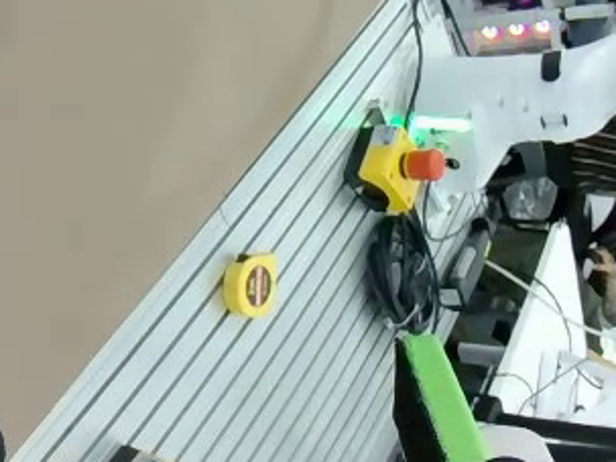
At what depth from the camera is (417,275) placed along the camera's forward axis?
0.975 metres

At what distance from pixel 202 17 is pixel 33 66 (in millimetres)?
136

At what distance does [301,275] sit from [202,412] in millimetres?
196

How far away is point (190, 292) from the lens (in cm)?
66.0

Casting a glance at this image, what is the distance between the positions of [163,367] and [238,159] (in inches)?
9.39

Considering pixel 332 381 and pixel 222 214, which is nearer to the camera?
pixel 222 214

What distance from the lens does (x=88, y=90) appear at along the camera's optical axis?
0.379m

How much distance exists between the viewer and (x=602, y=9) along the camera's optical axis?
2.692m

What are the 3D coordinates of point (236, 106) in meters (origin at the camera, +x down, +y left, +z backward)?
(-0.082, 0.046, -0.485)

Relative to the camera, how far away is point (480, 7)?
2923mm

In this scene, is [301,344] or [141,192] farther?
[301,344]

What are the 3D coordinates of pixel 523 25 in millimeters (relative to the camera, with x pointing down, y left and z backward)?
(-814, -903, -2873)

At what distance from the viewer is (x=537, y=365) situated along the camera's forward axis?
1180 mm

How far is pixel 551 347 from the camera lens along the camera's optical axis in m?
1.242

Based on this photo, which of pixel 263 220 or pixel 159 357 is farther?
pixel 263 220

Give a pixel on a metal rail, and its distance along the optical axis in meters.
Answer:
[283, 338], 0.787 meters

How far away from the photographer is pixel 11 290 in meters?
0.346

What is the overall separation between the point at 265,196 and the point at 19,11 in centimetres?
42.6
